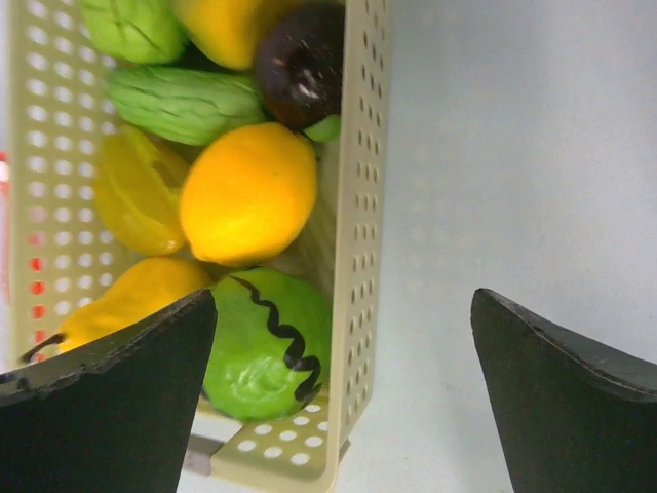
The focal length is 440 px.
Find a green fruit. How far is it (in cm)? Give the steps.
Position in the image: (188, 105)
Edge pixels: (180, 142), (189, 70)
Apparent size = √((189 − 180)² + (142 − 70)²) = 73 px
True size ≈ 4.2 cm
Depth = focal length × true size / apparent size = 440 × 4.2 / 73 = 25.3 cm
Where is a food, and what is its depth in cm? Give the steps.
Position in the image: (266, 374)
Edge pixels: (262, 420), (275, 271)
Apparent size = √((275 − 262)² + (420 − 271)²) = 150 px
True size ≈ 7.4 cm
Depth = focal length × true size / apparent size = 440 × 7.4 / 150 = 21.7 cm
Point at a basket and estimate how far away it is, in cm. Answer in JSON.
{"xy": [281, 454], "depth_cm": 20.7}
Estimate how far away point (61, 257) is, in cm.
27.8
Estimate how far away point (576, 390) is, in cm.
8.3
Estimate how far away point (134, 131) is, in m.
0.27
